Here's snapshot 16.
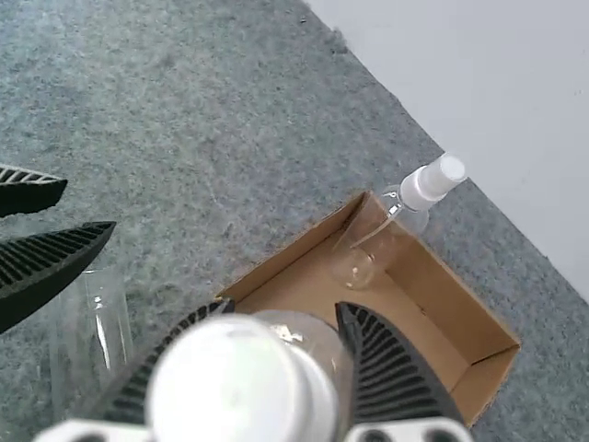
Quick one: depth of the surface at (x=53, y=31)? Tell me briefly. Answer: Around 39.3 cm.
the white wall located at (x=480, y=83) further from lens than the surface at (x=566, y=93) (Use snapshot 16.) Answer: Yes
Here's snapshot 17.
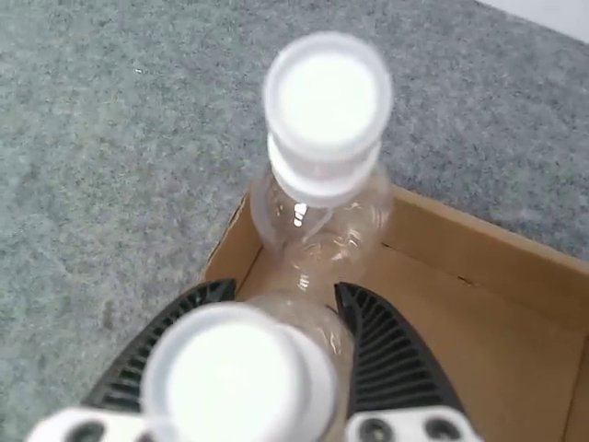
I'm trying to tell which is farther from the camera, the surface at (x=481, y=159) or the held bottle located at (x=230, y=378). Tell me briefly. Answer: The surface at (x=481, y=159), by depth.
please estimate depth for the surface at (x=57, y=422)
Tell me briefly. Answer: The depth is 7.8 cm.
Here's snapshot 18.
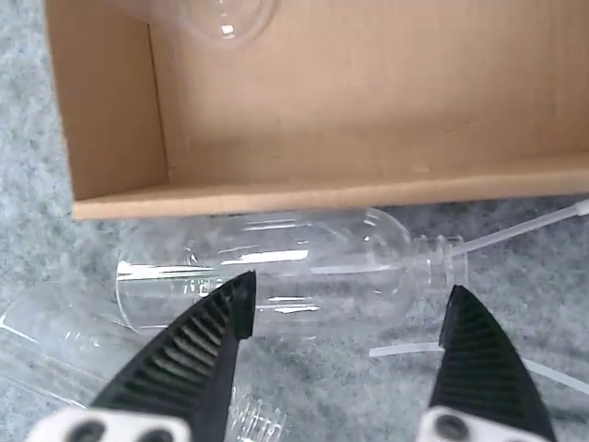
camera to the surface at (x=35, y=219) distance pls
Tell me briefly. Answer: Maybe 19.5 cm.
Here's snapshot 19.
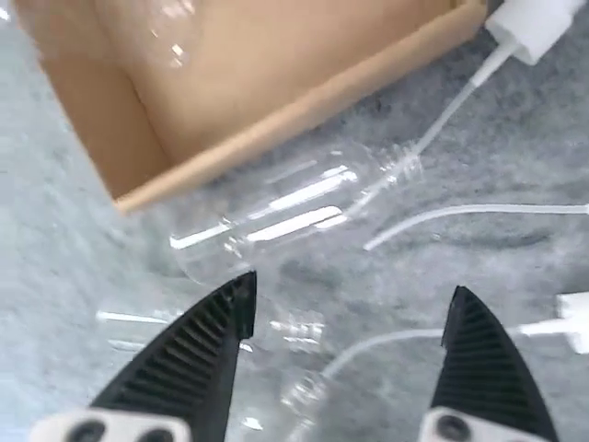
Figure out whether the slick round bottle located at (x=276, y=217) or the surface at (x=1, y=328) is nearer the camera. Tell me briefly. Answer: The slick round bottle located at (x=276, y=217) is closest.
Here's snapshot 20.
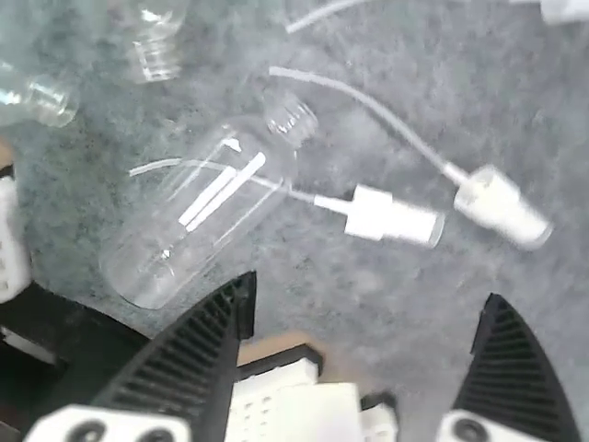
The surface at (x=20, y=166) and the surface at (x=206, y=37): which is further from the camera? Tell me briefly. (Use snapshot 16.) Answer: I'd go with the surface at (x=206, y=37).
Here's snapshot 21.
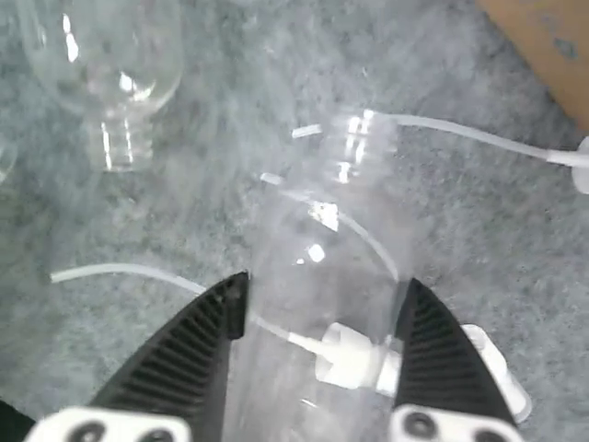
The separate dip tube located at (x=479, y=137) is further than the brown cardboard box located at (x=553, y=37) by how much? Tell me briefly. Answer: About 3.4 cm.
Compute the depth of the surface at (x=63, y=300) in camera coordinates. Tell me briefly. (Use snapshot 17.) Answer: About 21.7 cm from the camera.
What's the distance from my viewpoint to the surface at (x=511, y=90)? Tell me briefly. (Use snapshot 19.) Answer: The depth is 17.2 cm.
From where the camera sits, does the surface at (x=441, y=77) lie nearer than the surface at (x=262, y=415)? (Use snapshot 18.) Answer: Yes
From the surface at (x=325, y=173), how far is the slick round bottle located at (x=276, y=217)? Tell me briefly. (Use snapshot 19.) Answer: Around 3.5 cm, point to point.
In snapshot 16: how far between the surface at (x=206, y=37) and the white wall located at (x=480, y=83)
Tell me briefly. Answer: Roughly 29.1 cm.
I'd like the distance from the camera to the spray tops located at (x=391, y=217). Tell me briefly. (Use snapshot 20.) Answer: I'd say 20.8 cm.
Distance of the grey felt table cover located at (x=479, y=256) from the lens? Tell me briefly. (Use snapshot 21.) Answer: About 17.3 cm from the camera.
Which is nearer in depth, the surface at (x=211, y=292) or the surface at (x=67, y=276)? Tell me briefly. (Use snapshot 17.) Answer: It looks like the surface at (x=211, y=292) is nearer.
